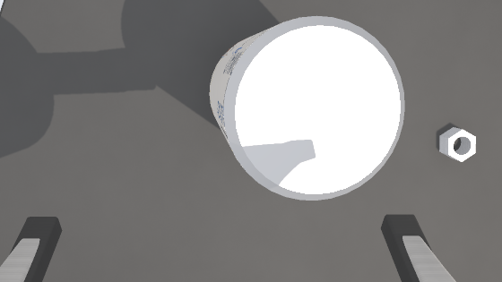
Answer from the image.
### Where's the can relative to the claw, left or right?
Right, no doubt.

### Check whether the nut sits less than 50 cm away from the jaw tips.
Yes.

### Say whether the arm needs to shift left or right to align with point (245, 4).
The answer is right.

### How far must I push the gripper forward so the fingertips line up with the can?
Around 4.8 cm forward.

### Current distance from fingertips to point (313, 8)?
About 18.2 cm.

